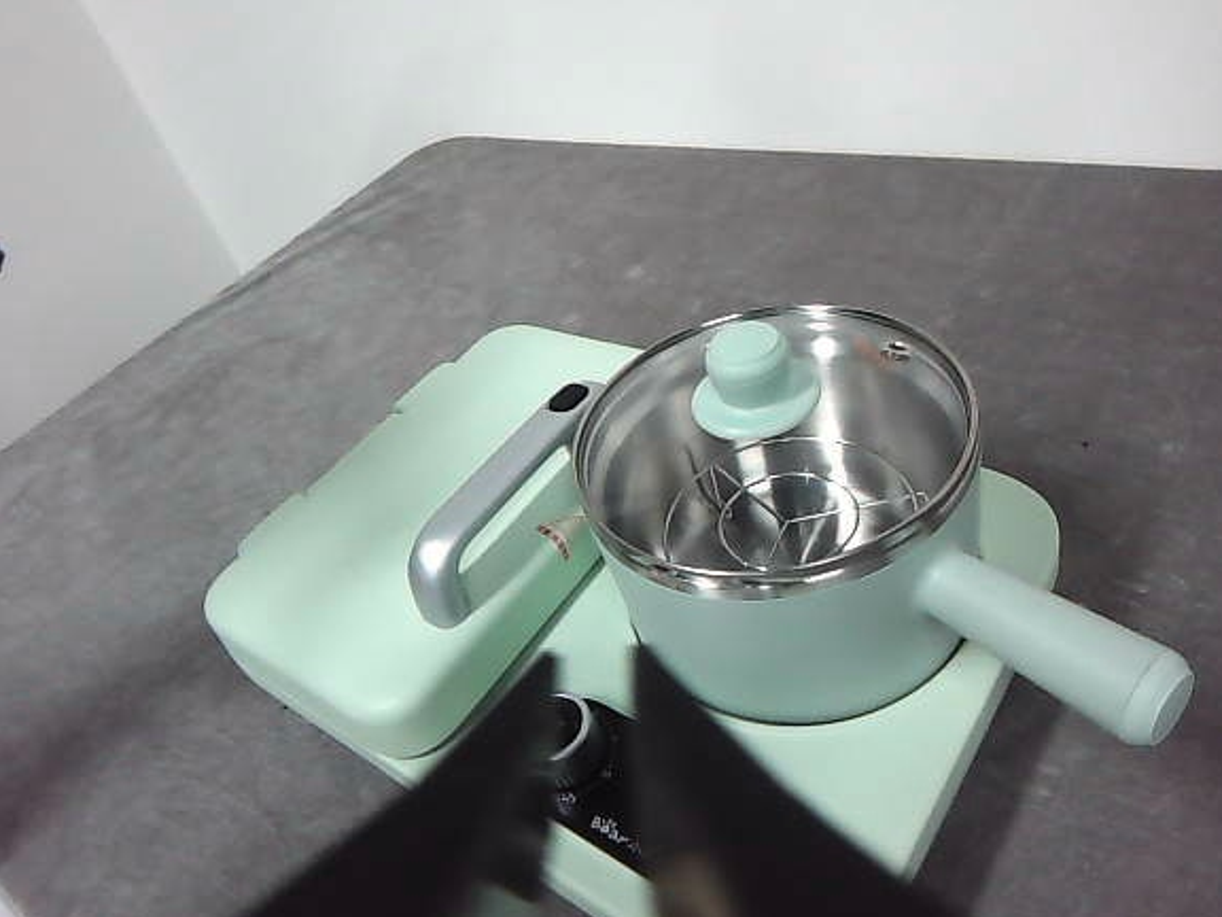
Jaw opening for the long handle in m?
Approximately 0.028 metres.
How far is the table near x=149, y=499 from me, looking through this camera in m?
The depth is 0.724 metres.
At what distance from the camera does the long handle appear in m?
Around 0.306 metres.
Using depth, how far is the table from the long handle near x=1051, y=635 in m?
Best guess: 0.636 metres.
